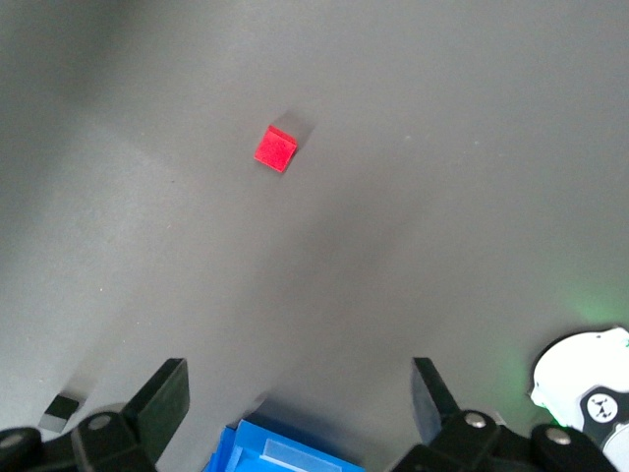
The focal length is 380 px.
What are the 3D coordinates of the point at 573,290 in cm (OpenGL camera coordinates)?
(39.0, -8.1, -57.3)

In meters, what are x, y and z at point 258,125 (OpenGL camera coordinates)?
(-0.067, 0.129, -0.437)

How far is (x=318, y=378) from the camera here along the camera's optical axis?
0.62 metres

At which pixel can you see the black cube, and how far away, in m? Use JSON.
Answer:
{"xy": [62, 409], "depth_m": 0.591}

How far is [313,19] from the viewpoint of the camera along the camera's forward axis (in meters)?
0.39

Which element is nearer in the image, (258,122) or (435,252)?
(258,122)

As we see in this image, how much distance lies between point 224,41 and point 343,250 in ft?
0.94

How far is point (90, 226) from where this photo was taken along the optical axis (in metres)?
0.48

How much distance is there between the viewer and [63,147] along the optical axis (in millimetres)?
433

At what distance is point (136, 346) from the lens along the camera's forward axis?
56.8cm

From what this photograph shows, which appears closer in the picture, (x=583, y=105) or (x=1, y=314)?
(x=583, y=105)

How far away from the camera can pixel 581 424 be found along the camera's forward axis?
538mm

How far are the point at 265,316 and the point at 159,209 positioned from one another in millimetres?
210

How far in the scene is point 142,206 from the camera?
471mm

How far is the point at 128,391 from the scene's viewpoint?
23.93 inches

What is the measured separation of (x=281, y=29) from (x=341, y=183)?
18.2 centimetres

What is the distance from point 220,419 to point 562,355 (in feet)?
1.86

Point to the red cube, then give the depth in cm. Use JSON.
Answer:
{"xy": [276, 149], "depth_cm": 41.7}

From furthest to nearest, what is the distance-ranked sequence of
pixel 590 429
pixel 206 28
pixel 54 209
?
pixel 590 429
pixel 54 209
pixel 206 28
